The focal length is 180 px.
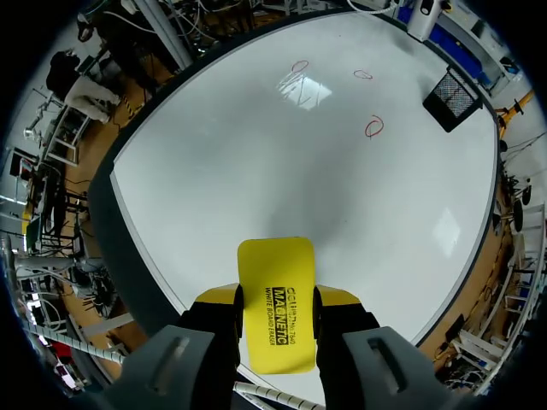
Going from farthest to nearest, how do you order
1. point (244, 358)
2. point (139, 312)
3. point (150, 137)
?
1. point (150, 137)
2. point (139, 312)
3. point (244, 358)

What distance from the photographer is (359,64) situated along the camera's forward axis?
219 mm

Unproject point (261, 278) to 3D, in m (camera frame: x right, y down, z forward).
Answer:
(-0.010, 0.041, 0.100)

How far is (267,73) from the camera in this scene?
0.230 metres

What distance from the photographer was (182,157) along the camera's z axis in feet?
0.721

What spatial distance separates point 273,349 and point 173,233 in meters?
0.185

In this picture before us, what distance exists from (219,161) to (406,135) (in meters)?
0.262

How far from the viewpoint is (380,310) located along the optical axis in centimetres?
16.6

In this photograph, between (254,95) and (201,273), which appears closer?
(201,273)

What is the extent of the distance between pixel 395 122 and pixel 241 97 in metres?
0.228

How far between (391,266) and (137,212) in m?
0.359

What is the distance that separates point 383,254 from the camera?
0.176 meters

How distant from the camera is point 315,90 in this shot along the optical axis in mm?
216

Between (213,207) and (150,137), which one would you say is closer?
(213,207)

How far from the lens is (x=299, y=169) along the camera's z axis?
200 millimetres

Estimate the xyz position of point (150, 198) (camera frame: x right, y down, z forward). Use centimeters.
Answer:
(-18.6, -1.5, 21.7)

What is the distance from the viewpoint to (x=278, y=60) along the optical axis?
0.233 meters

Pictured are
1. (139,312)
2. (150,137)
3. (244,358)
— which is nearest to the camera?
(244,358)

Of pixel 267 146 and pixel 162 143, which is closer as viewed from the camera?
pixel 267 146

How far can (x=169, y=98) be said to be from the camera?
247mm

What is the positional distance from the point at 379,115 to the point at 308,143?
0.395ft

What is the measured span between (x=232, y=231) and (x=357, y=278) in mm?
151

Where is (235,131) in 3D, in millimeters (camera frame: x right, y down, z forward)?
(-56, -102, 216)
